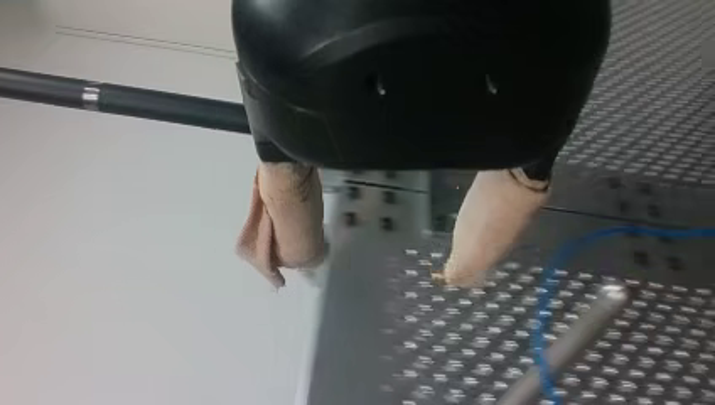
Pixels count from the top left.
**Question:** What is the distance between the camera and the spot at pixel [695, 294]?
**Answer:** 41.4 centimeters.

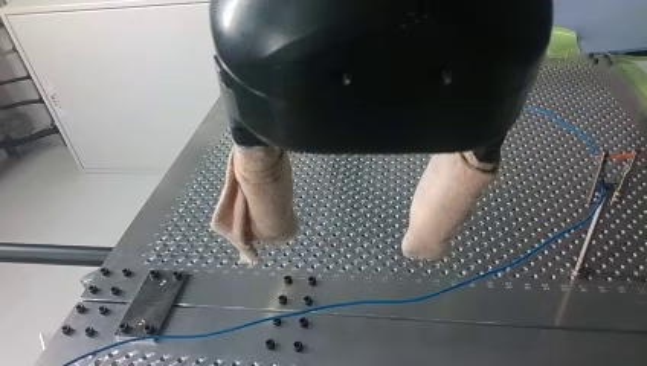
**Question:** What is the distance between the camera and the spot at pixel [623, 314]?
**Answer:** 49.2 centimeters.

